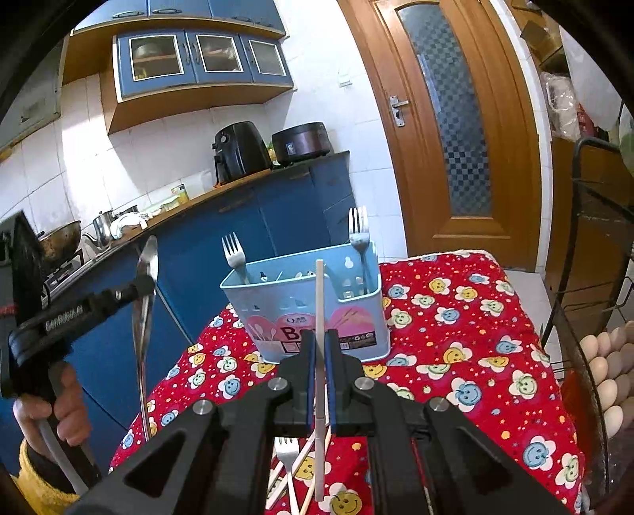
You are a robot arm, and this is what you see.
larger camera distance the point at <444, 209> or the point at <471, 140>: The point at <444, 209>
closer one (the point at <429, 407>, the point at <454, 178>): The point at <429, 407>
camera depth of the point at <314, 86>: 1165 mm
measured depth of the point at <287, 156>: 1197 mm
